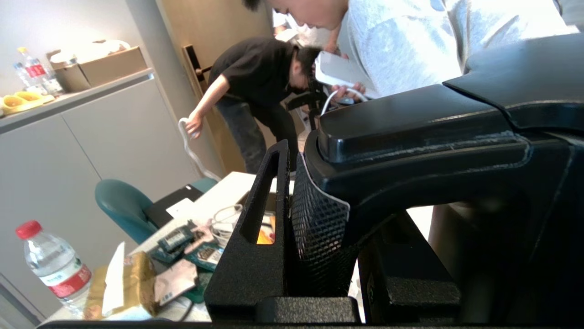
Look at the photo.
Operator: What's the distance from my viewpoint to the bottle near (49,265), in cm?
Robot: 52.7 cm
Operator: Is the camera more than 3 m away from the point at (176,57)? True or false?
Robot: false
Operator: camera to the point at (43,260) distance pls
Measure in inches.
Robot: 20.7 in
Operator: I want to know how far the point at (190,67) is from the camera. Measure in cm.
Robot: 199.0 cm
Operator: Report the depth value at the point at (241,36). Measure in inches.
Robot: 90.0 in
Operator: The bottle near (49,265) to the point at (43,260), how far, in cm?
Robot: 1.3 cm
